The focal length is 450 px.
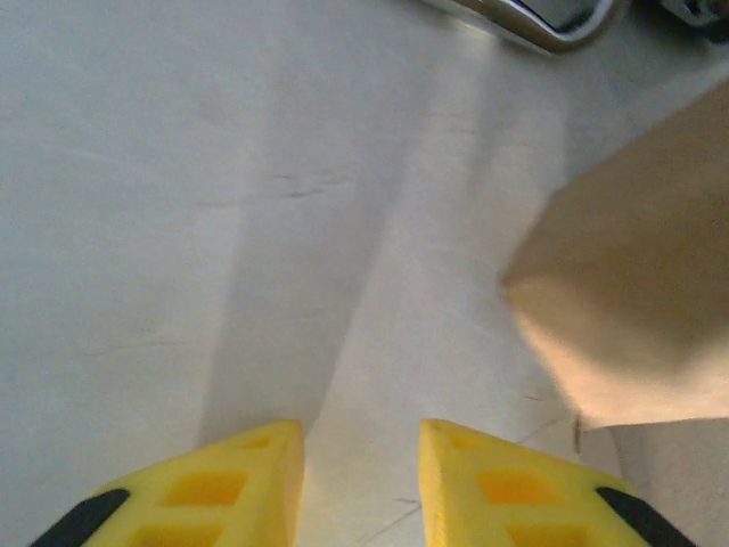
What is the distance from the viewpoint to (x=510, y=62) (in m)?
0.14

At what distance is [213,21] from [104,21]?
22 mm

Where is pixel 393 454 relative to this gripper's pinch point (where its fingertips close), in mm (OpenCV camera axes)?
(8, 7, 13)

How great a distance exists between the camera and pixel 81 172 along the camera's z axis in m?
0.08

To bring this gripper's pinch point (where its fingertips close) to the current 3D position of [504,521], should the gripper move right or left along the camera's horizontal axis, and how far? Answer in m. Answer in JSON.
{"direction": "right", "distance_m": 0.018}

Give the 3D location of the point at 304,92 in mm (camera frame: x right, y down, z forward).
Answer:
(-13, -44, 107)

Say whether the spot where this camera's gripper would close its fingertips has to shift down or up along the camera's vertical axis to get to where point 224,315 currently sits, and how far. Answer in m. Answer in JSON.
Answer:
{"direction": "up", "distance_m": 0.027}

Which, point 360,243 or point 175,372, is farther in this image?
point 360,243

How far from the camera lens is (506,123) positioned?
13.6 centimetres

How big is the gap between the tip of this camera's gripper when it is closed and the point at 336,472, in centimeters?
1.2

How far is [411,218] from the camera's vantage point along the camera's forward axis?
116 mm

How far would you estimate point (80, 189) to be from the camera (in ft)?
0.27

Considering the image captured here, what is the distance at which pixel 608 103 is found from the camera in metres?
0.16

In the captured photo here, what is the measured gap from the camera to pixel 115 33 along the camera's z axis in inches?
3.51

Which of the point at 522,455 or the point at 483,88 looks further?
the point at 483,88

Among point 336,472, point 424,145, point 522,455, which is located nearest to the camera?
point 522,455

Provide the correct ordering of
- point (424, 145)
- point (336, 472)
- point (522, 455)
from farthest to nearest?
point (424, 145) > point (336, 472) > point (522, 455)

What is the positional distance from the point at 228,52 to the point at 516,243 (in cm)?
9.2

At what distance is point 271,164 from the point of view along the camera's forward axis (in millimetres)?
101

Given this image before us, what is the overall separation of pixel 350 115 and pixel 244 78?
27 millimetres

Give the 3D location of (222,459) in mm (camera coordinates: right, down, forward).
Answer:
(-22, 30, 72)

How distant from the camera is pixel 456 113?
12.7 cm

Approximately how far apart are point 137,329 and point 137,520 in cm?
3.8

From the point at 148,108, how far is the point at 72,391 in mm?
56

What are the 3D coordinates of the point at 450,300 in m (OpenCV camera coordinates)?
(0.024, 0.007, 0.119)
